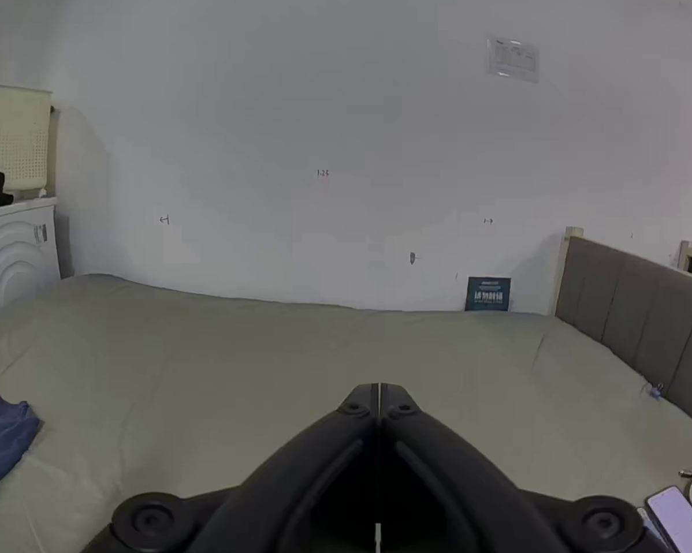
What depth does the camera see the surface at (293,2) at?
36.0 inches.

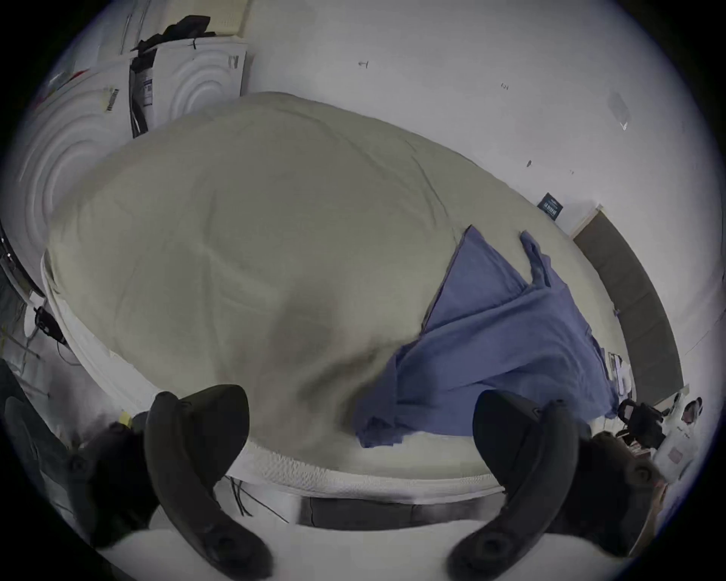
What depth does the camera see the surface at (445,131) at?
31.8 inches.

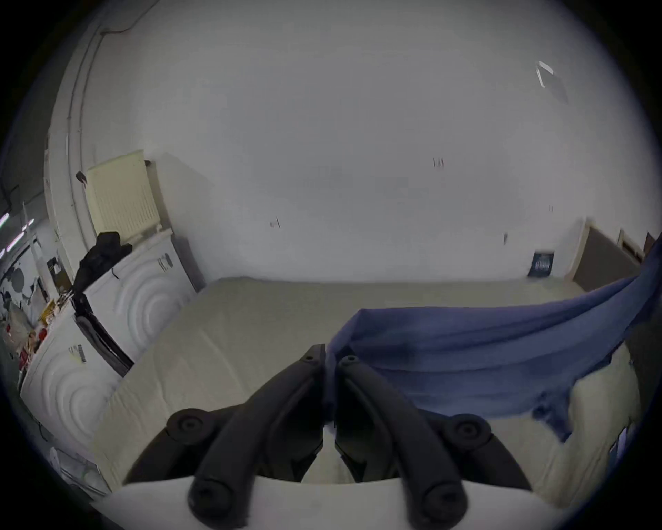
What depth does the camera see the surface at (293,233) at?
30.9 inches.

